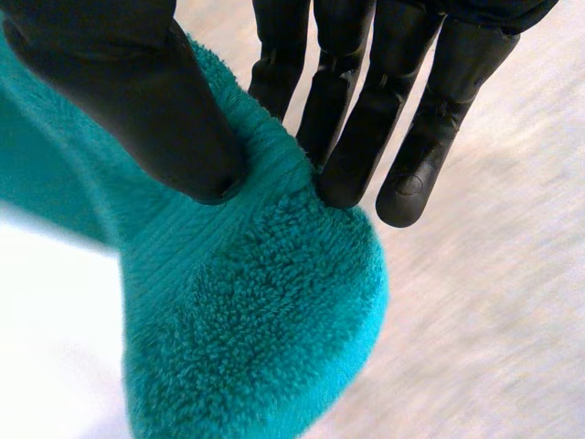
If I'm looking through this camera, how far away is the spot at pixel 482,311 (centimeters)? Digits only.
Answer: 52.8
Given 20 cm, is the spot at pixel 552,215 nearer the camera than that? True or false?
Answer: false
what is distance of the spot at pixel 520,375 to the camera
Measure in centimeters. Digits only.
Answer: 50.9
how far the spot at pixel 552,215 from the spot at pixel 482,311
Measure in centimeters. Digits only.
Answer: 17.2
